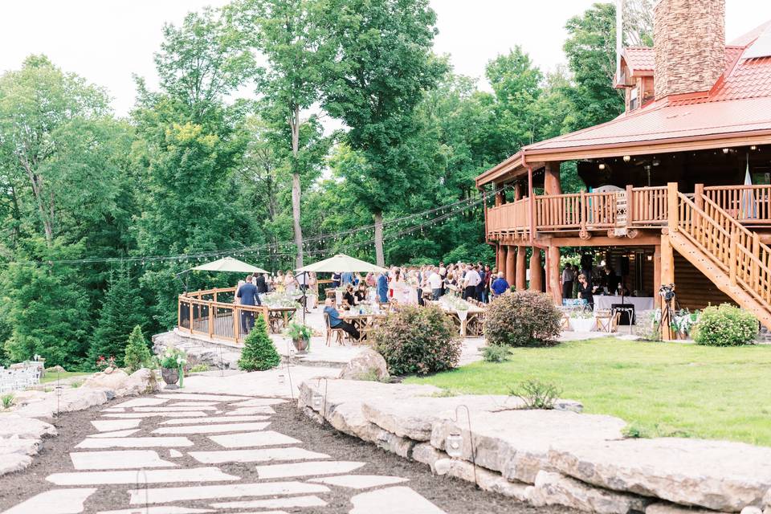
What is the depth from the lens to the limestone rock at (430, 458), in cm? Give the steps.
Opposite edges: (413, 446), (448, 469)
Real span parallel to the image plane ≈ 38.7 cm
Span in the image = sqrt((448 - 413)^2 + (469 - 446)^2) = 42 px
Focal length ≈ 760 px
Distance from the camera = focal length * real span / span in the image = 760 * 38.7 / 42 = 700.3 cm
